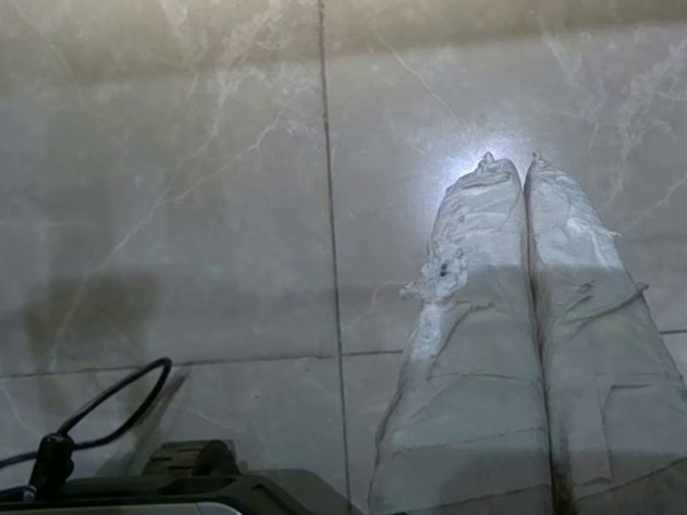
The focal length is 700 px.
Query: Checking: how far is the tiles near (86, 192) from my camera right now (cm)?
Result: 87.5
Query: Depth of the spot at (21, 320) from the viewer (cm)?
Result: 88.6
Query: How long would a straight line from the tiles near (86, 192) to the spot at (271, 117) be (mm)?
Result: 235
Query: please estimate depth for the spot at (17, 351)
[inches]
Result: 34.9
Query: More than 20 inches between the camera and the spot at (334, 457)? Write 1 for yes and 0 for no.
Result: 1
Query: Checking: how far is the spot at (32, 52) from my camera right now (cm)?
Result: 89.9
